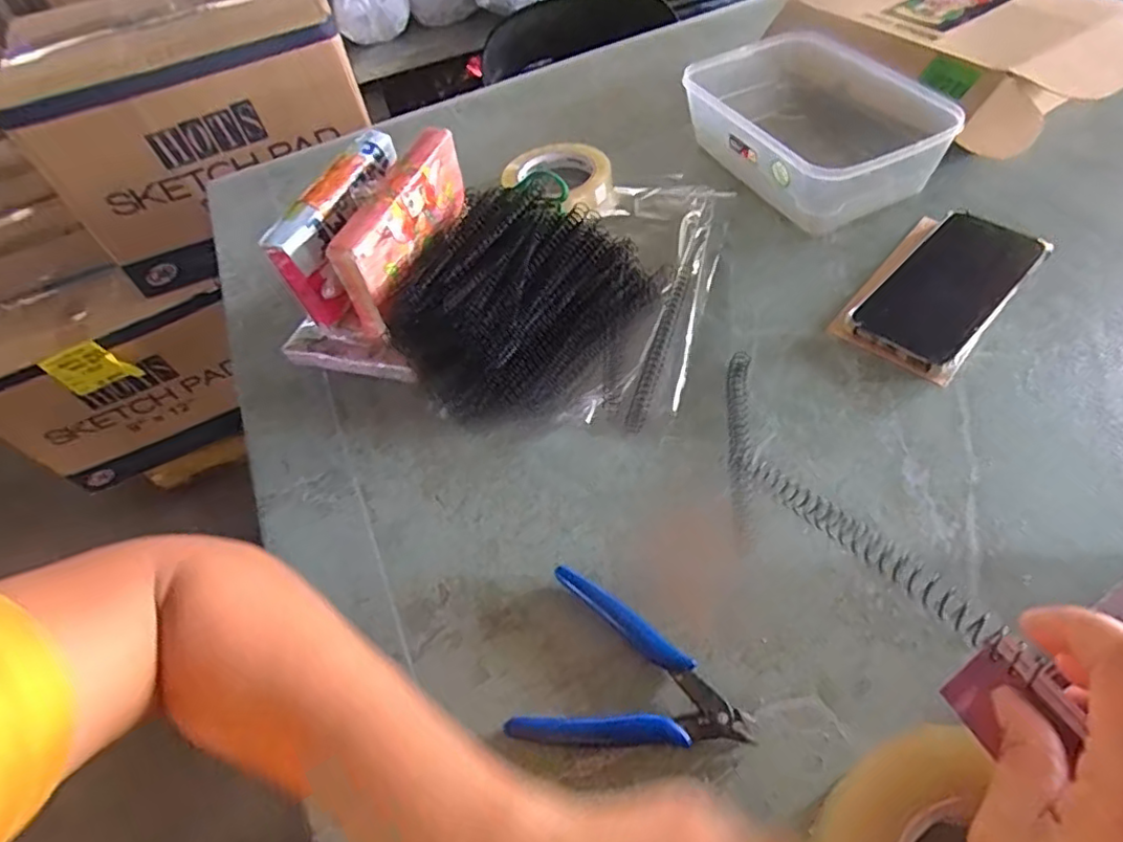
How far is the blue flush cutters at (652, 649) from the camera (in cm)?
34.0
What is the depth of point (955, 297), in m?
0.480
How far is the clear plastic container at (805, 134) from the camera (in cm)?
60.5
